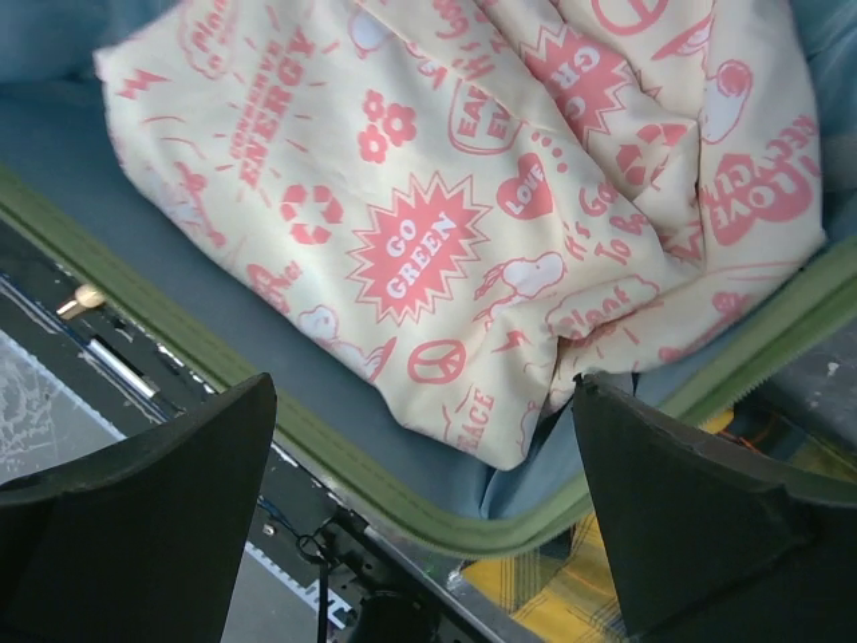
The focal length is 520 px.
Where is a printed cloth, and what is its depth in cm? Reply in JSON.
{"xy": [498, 200], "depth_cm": 22.4}
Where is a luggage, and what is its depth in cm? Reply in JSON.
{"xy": [67, 194], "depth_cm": 27.7}
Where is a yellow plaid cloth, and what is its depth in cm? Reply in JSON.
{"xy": [560, 599], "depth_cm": 34.1}
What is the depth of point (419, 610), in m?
0.423
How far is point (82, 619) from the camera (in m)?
0.070
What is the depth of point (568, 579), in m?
0.330
